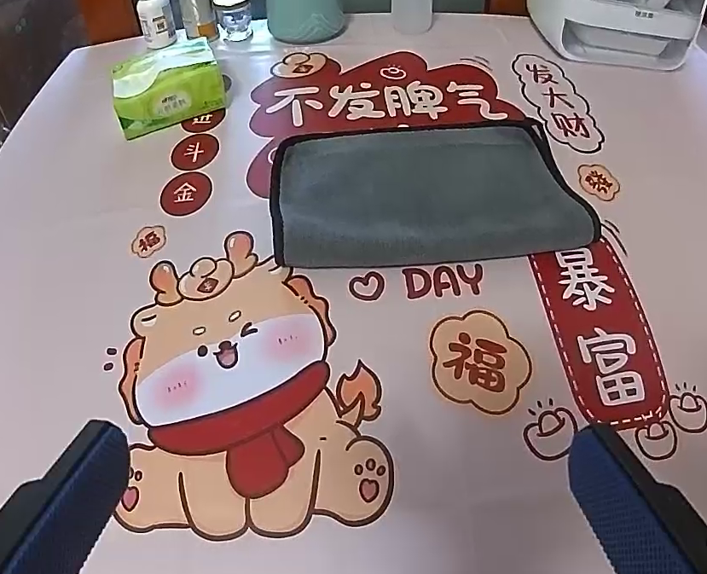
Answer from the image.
I need the actual distance from the spot at <510, 324> to the spot at <217, 437>, not the on-screen one.
approximately 9.9 inches

From where the camera is, is the spot at <672, 450> the more distant one compared to the spot at <483, 279>? (yes/no)
no

Pick the farther one: the spot at <508, 528> or the tissue pack. Not visible? Then just say "missing".
the tissue pack

is there a grey towel here
(yes/no)
yes

